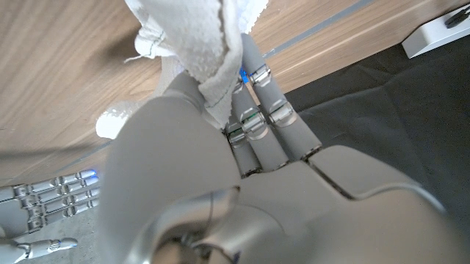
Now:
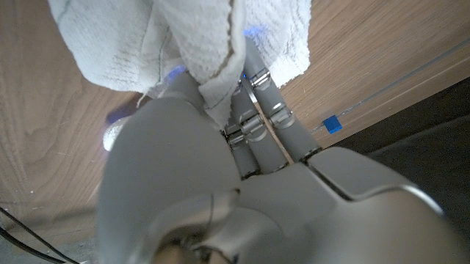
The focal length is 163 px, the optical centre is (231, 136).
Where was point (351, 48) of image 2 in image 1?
out of view
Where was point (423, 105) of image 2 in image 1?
[326, 80]
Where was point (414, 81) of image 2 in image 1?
[325, 40]
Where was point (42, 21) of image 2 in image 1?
out of view
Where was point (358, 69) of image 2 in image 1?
out of view
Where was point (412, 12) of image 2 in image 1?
out of view
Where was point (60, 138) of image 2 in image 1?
out of view
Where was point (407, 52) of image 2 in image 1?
out of view
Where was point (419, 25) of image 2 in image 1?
out of view
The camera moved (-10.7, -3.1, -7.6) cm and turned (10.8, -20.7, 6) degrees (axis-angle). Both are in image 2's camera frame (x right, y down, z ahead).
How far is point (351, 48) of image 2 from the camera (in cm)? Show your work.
Same point in image 1: out of view, so can't triangulate
Depth by eye ~ 19.0 cm
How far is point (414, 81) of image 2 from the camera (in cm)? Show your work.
Same point in image 1: (325, 40)
Lens distortion: small, but non-square pixels can throw off triangulation
Depth by eye ~ 32.9 cm
